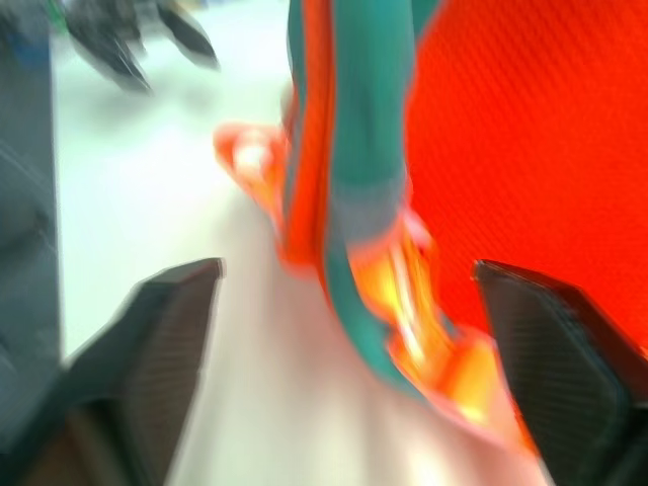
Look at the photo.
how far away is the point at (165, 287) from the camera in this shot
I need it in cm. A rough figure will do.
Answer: 8 cm.
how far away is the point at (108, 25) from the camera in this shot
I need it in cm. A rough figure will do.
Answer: 32 cm.
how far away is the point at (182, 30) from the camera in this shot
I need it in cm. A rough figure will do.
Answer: 35 cm.
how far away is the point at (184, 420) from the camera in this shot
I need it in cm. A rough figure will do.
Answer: 8 cm.
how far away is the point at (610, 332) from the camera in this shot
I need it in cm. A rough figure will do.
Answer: 7 cm.
